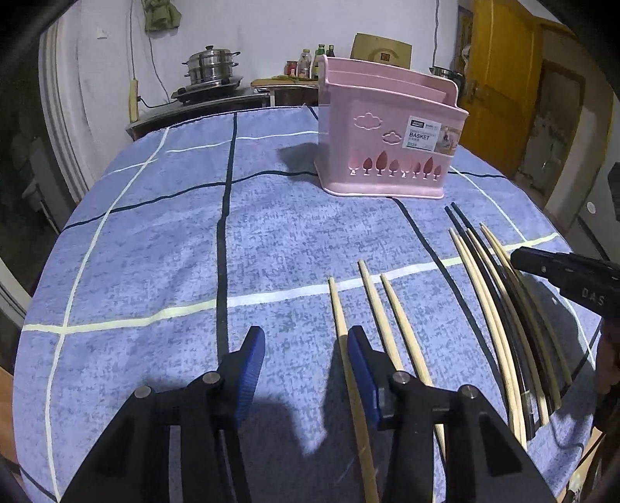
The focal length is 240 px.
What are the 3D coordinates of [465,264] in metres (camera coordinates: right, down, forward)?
(0.135, -0.006, 0.170)

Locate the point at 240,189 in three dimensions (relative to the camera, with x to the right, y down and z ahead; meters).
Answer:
(-0.068, -0.083, 0.225)

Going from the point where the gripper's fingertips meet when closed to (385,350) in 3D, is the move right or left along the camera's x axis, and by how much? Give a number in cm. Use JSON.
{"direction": "right", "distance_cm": 4.6}

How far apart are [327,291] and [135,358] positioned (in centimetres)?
13.3

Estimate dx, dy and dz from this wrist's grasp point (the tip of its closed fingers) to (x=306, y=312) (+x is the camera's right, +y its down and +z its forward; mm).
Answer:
(0, -10, 11)

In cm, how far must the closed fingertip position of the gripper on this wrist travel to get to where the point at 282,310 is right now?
2.1

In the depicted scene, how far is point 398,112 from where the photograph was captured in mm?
164

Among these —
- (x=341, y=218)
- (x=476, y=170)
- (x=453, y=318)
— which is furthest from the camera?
(x=476, y=170)

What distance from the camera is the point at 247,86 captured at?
107.9 cm

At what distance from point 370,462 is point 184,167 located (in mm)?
357

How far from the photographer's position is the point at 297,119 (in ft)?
1.317

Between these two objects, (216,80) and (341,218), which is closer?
(341,218)

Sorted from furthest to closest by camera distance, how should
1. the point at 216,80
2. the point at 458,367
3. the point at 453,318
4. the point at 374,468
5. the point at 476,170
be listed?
the point at 216,80, the point at 476,170, the point at 453,318, the point at 458,367, the point at 374,468

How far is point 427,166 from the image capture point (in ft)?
0.689

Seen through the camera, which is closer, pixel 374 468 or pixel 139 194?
pixel 374 468

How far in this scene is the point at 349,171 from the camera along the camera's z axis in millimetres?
212

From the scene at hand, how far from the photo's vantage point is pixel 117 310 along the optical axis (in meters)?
0.133

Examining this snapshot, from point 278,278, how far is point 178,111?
1147 mm

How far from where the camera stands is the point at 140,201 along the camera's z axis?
0.728 ft

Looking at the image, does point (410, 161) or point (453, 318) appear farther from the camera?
point (410, 161)

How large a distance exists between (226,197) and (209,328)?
5.37 inches

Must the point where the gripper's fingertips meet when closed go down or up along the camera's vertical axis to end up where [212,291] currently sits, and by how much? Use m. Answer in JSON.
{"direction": "up", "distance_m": 0.021}

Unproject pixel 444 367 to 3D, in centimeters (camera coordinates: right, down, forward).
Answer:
(8.3, 5.8, 11.8)

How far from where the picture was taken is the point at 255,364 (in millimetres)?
102

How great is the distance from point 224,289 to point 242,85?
4.980 ft

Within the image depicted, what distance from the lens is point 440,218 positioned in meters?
0.209

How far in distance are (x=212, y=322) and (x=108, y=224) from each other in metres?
0.199
